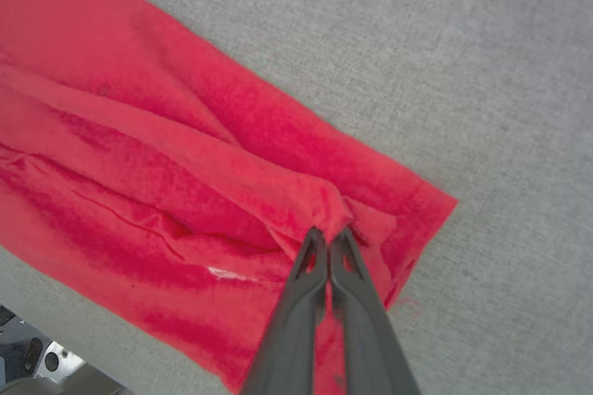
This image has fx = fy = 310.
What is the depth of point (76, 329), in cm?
18.7
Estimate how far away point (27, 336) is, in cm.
44.6
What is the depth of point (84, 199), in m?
0.17
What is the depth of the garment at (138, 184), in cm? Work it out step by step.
Actual span ≈ 15.1 cm
Edges: (73, 287), (222, 54)
Span in the image = √((222 - 73)² + (287 - 54)²) = 277 px
Depth = focal length × actual span / span in the image = 310 × 15.1 / 277 = 16.9 cm
